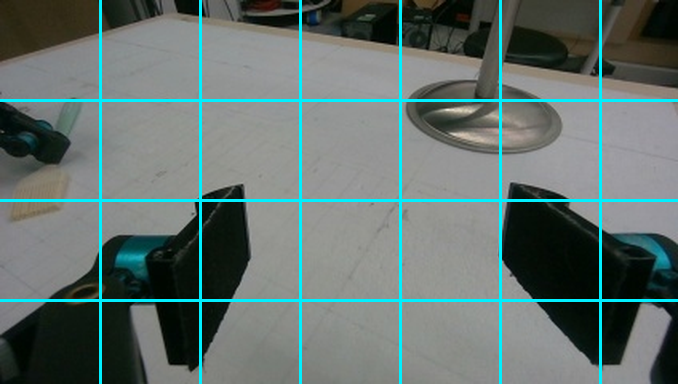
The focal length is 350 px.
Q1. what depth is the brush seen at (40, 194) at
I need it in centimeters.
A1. 26.8

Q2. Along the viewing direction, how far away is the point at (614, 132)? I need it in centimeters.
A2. 31.7

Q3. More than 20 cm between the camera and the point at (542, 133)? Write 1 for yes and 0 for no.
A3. 1

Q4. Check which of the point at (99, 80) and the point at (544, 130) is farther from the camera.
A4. point at (99, 80)

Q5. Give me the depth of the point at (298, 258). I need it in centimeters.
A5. 21.5

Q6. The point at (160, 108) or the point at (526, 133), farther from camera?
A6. point at (160, 108)

